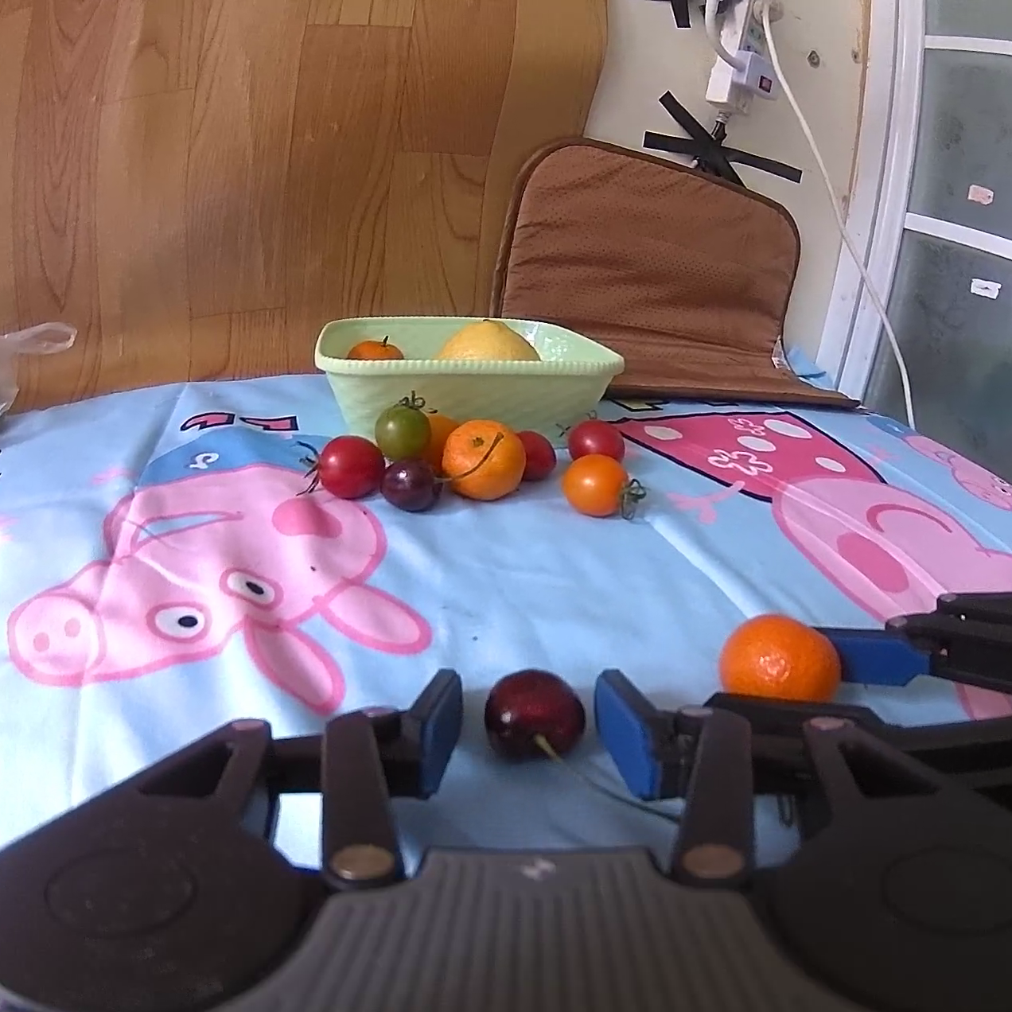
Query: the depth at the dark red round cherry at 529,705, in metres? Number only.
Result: 0.143
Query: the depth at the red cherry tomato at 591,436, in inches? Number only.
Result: 11.8
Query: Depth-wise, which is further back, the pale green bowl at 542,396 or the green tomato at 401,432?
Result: pale green bowl
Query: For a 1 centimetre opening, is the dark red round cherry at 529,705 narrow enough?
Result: No.
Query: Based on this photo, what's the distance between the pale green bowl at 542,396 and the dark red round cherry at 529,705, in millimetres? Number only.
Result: 199
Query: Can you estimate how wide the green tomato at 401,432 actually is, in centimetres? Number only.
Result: 2.5
